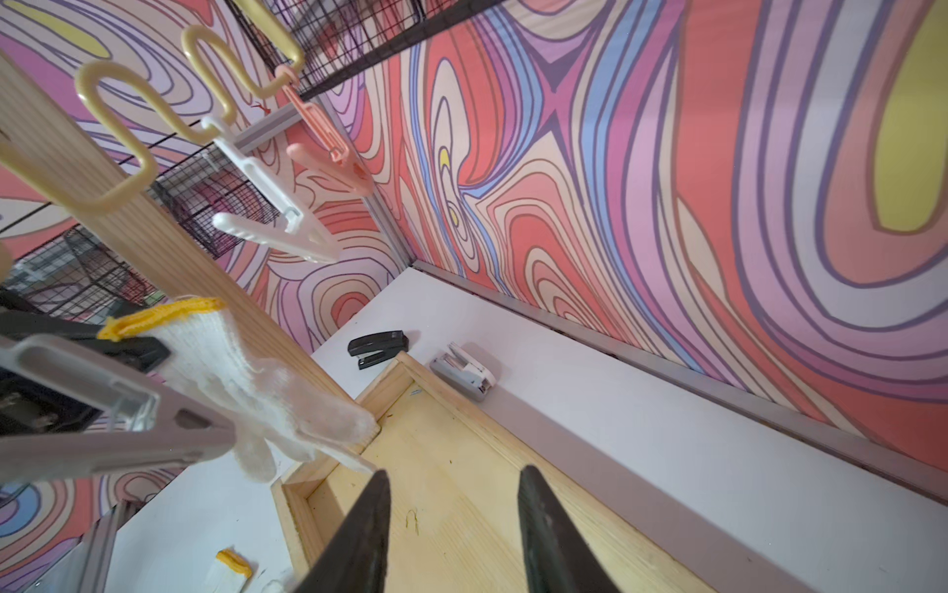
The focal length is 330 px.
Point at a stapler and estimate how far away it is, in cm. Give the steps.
Pixel: (376, 347)
Edges: (353, 356), (405, 336)
Apparent size = sqrt((405 - 353)^2 + (356 - 336)^2) = 56 px
Actual size: about 9.7 cm
Distance from the camera = focal length * actual size / apparent size = 330 * 9.7 / 56 = 57.2 cm
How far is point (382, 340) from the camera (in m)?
0.586
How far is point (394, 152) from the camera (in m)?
0.609
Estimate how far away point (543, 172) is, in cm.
38.5
